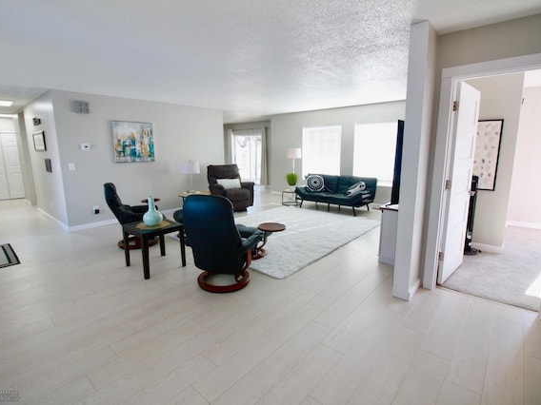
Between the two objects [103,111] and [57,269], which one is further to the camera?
[103,111]

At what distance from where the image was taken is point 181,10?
83.1 inches

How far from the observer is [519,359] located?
1.94m

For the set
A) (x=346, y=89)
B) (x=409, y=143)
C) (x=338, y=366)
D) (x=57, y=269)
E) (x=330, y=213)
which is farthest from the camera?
(x=330, y=213)

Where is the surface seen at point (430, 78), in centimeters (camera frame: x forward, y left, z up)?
(255, -144, 112)

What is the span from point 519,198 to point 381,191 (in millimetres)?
2516

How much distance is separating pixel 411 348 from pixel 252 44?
2.96m

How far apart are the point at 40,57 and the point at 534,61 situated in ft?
15.4

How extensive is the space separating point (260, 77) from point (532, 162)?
5084 millimetres

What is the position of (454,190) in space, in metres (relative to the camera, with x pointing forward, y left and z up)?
(2.90, -1.88, 0.12)

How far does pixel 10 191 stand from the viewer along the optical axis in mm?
8329

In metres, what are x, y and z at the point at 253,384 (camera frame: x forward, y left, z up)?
(1.73, 0.10, -1.12)

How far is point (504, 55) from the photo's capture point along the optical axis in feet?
7.59

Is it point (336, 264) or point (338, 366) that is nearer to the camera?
point (338, 366)

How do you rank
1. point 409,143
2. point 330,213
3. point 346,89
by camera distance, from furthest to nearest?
point 330,213 > point 346,89 > point 409,143

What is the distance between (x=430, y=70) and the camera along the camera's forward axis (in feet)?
8.22

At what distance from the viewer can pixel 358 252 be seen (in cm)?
396

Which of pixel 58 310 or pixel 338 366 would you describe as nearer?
pixel 338 366

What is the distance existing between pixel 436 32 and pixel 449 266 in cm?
237

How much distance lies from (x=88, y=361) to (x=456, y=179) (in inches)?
140

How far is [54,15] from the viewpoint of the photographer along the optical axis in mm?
2151

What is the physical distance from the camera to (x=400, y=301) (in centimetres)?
269

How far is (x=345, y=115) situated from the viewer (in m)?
7.08
